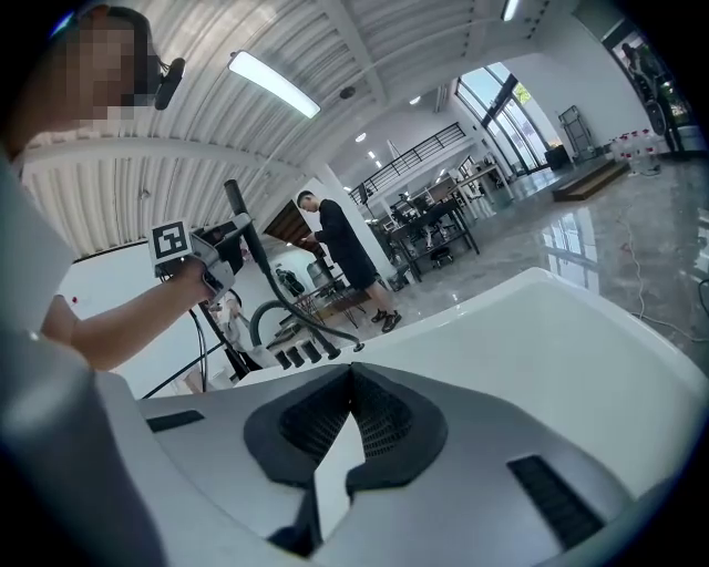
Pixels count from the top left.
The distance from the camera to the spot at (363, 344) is 0.54 metres.
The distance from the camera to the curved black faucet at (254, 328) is 0.42 metres.
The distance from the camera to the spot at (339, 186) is 2.77 metres.
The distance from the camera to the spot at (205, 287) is 0.24 metres.
